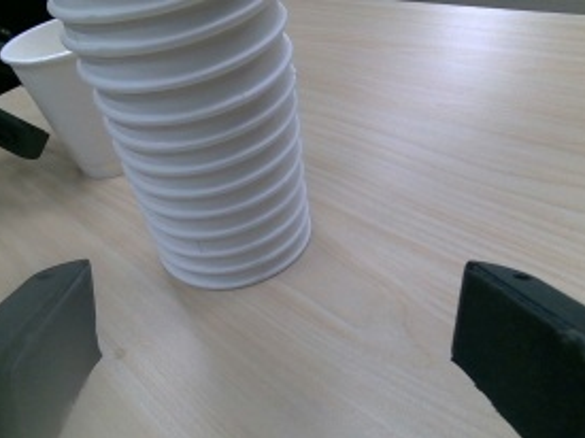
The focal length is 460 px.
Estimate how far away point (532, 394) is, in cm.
7.6
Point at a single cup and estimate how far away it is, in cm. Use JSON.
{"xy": [62, 96], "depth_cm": 28.6}
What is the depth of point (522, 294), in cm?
7.9
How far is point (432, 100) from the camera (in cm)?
32.3
